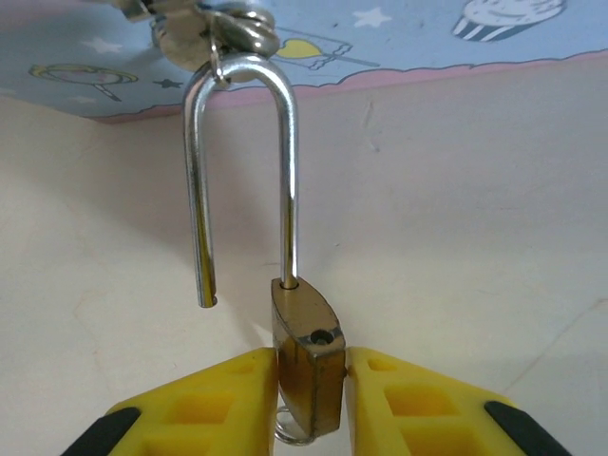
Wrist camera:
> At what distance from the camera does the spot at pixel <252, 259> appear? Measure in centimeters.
~11.5 centimeters
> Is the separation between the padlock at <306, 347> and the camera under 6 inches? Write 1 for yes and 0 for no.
1
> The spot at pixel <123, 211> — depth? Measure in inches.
~5.2 inches
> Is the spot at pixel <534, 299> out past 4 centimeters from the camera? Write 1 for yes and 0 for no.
1
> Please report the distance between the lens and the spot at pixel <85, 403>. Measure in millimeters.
~145 millimeters
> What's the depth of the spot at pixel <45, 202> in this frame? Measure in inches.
~5.8 inches
